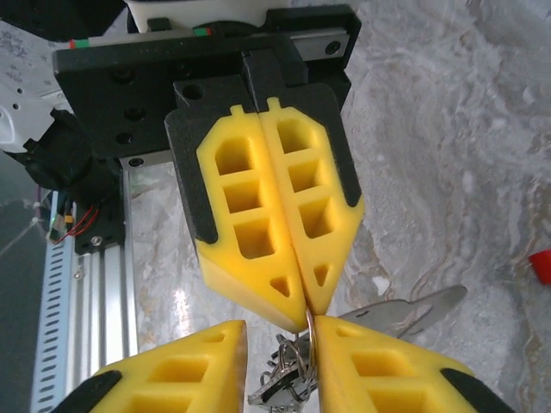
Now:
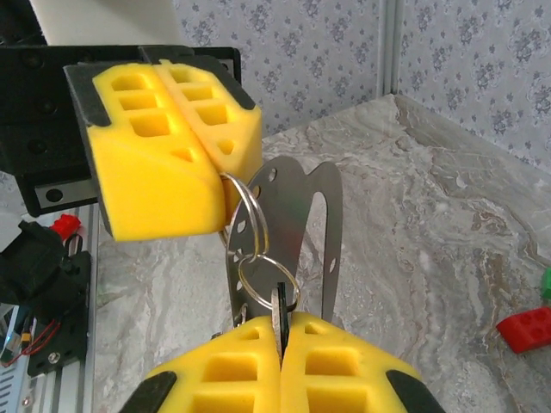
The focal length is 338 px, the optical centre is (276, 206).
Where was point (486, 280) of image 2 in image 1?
[530, 209]
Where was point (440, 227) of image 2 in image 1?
[492, 147]
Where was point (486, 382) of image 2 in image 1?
[505, 306]
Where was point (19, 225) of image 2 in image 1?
[51, 114]
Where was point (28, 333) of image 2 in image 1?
[70, 215]
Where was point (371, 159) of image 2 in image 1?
[427, 58]
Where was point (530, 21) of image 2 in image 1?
out of view
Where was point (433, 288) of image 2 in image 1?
[471, 212]
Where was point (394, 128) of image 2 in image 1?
[461, 19]
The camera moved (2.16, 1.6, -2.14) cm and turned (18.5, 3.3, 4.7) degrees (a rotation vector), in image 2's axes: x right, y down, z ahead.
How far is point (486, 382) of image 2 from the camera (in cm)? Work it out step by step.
Match in image 1: (505, 306)
Lens distortion: small
Corrected for the turn = (505, 306) rotated by (-18.5, -3.3, -4.7) degrees = (523, 413)
Shift in x = 523 - 486 = 37 px
Pixels from centre = 523 - 276 = 247 px
Depth = (focal length * move right - pixels from centre * move ahead) / shift = (338 * 2.16 - 247 * (-2.14)) / 37 = (730.08 - (-528.58)) / 37 = 1258.66 / 37 = 34.0 cm
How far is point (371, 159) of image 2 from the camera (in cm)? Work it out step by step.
Match in image 1: (427, 58)
Lens distortion: small
Corrected for the turn = (427, 58) rotated by (-18.5, -3.3, -4.7) degrees = (386, 168)
Shift in x = 386 - 371 = 15 px
Pixels from centre = 386 - 276 = 110 px
Depth = (focal length * move right - pixels from centre * move ahead) / shift = (338 * 2.16 - 110 * (-2.14)) / 15 = (730.08 - (-235.4)) / 15 = 965.48 / 15 = 64.4 cm
